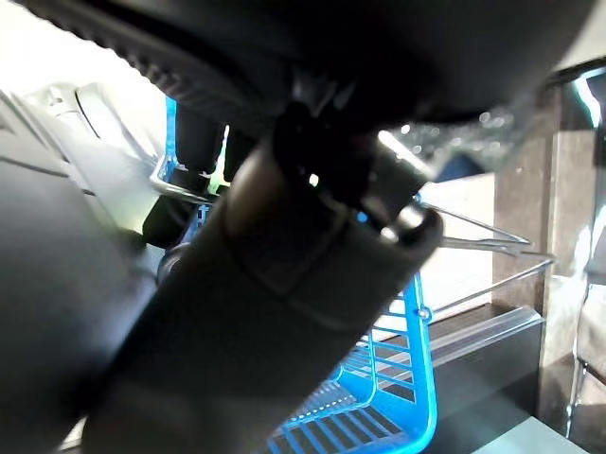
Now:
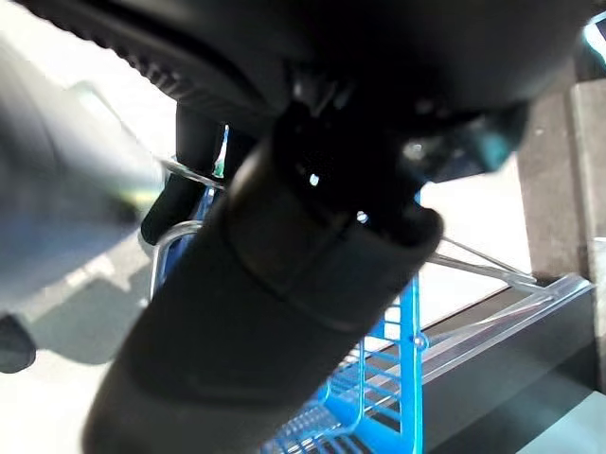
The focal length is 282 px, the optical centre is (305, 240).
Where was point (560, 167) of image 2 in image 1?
[531, 206]
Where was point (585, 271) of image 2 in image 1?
[539, 305]
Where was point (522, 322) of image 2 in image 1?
[475, 344]
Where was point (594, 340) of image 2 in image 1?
[537, 370]
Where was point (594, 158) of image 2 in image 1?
[563, 203]
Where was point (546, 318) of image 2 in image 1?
[497, 343]
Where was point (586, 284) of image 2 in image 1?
[538, 317]
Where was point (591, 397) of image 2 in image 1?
[527, 421]
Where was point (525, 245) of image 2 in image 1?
[490, 273]
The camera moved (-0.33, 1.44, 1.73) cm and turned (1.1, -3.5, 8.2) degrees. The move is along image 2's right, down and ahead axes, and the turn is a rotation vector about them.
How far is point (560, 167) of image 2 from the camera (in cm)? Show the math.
Same point in image 1: (531, 206)
Lens distortion: small
Without the rotation = (531, 206) rotated by (-1.1, 3.5, -8.2) degrees = (553, 175)
Disparity in y = 175 - 167 = 8 px, too small to triangulate
Depth ≈ 60.9 cm
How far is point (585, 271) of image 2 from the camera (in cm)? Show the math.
Same point in image 1: (539, 305)
Lens distortion: small
Without the rotation = (539, 305) rotated by (-1.1, 3.5, -8.2) degrees = (578, 277)
Disparity in x = 578 - 585 = -7 px, too small to triangulate
Depth ≈ 62.2 cm
